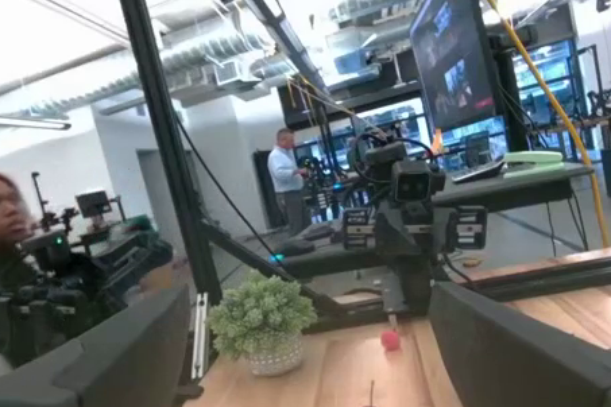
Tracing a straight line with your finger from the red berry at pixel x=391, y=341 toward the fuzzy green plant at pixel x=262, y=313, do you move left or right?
left
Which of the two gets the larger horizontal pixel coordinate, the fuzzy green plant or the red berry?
the red berry
